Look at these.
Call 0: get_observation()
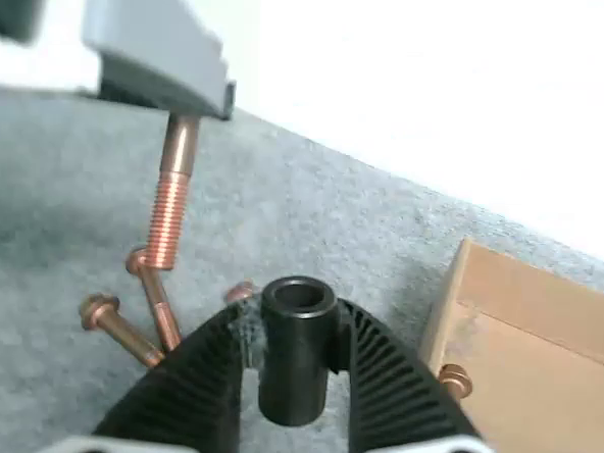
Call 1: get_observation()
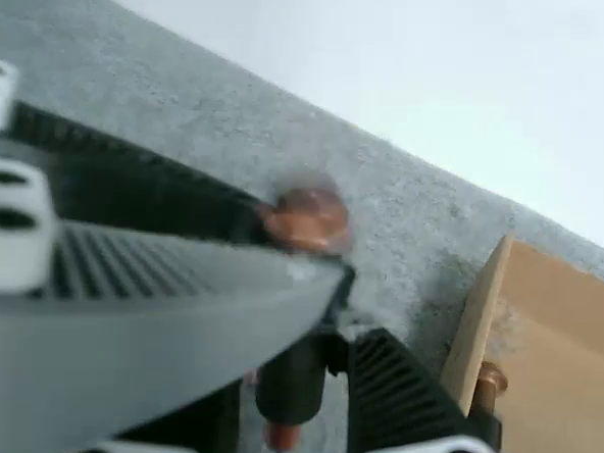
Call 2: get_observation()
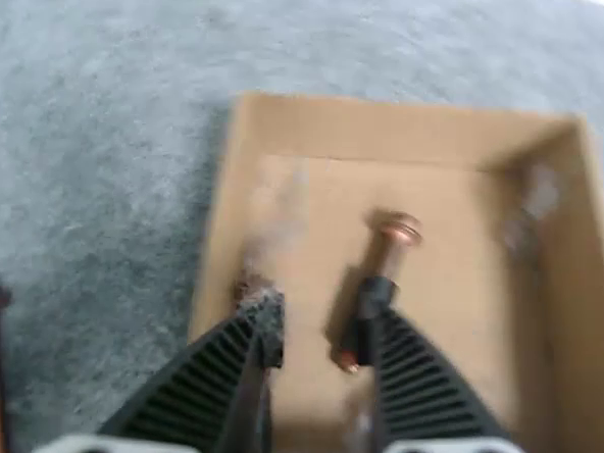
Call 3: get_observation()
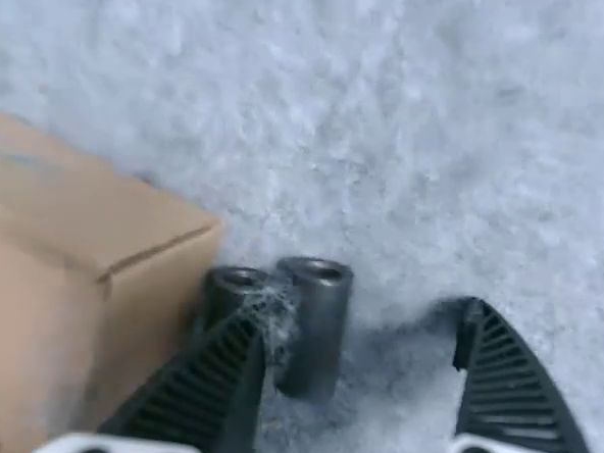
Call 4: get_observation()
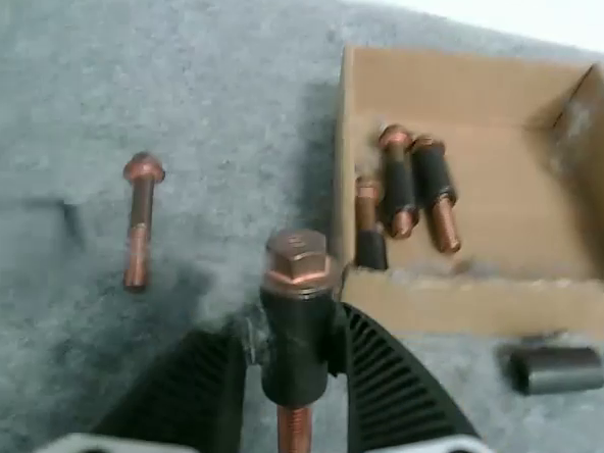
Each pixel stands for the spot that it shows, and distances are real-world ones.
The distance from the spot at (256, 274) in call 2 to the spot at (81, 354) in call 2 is 8 centimetres.
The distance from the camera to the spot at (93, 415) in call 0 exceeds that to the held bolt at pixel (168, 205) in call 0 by 7 centimetres.
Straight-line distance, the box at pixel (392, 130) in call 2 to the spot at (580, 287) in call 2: 11 centimetres.
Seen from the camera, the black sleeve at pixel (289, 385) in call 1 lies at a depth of 12 centimetres.
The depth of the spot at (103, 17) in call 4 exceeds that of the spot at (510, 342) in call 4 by 18 centimetres.
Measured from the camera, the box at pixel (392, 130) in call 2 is 24 centimetres away.
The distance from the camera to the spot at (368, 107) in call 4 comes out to 30 centimetres.
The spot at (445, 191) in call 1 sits 45 centimetres from the camera.
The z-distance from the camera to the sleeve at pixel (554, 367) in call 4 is 19 centimetres.
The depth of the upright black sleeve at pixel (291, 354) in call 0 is 11 centimetres.
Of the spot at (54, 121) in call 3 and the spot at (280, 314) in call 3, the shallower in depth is the spot at (280, 314) in call 3.
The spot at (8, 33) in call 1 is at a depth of 50 centimetres.
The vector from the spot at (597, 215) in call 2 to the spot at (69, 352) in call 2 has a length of 24 centimetres.
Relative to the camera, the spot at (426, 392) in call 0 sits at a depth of 9 centimetres.
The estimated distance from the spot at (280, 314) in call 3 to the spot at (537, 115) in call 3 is 8 centimetres.
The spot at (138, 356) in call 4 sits 20 centimetres from the camera.
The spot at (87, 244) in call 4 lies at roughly 24 centimetres from the camera.
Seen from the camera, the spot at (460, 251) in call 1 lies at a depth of 37 centimetres.
